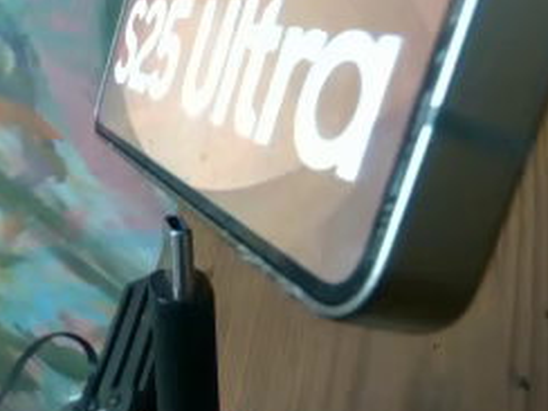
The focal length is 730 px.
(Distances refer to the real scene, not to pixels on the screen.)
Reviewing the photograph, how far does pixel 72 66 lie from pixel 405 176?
881 millimetres

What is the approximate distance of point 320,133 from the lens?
55 millimetres

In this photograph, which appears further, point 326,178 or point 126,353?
point 126,353

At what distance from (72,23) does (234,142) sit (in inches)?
32.40

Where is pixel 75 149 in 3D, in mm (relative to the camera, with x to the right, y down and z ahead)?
(-272, -77, 971)

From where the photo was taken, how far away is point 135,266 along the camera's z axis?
1.121 metres

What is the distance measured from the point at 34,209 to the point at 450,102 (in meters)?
1.094

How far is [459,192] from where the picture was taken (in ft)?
0.151

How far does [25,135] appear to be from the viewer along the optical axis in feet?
3.181

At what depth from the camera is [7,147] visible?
990 mm

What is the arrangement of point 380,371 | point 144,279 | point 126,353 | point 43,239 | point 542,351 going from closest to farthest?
point 542,351
point 380,371
point 126,353
point 144,279
point 43,239

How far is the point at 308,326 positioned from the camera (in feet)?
1.332

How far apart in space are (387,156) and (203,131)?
3.1 cm

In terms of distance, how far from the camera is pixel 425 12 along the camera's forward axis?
48mm

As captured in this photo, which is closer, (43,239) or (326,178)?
(326,178)

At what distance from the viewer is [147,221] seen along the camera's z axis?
3.418 ft

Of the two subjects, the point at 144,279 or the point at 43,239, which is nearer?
the point at 144,279

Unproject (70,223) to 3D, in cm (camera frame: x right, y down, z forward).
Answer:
(-31.0, 2.7, 108.0)

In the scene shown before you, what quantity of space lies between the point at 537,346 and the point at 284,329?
14.9 cm

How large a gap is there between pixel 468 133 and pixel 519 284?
30.8cm

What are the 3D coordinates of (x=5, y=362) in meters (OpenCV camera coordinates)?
(-0.539, 0.316, 1.401)

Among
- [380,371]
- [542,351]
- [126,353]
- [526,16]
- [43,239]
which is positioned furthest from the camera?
[43,239]

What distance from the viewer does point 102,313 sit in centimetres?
122.1
